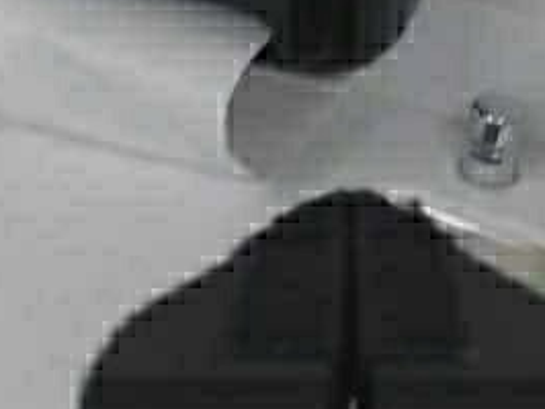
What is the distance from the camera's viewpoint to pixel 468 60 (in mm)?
954

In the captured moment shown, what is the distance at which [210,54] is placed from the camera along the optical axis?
83.3 centimetres

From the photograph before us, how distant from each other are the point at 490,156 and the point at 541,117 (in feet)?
0.228

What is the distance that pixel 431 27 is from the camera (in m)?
0.954

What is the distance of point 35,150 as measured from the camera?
91.5cm

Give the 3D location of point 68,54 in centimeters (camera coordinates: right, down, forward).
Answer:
(-12.8, -9.5, 86.3)

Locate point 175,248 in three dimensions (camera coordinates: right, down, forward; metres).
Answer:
(-0.059, 0.027, 0.838)

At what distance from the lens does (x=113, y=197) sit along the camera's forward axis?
34.56 inches

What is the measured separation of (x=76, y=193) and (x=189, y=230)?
80 mm

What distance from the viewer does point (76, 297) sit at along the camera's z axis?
2.601ft

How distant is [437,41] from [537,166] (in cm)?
11.4

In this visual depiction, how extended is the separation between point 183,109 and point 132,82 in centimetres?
3.7

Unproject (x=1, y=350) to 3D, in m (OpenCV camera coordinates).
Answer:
(-0.147, 0.080, 0.753)

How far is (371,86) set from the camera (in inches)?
39.14

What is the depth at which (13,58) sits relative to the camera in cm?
88.2

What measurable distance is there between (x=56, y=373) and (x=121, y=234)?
0.130 metres

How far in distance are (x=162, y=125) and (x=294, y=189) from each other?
96 mm

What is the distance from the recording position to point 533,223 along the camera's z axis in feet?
2.916
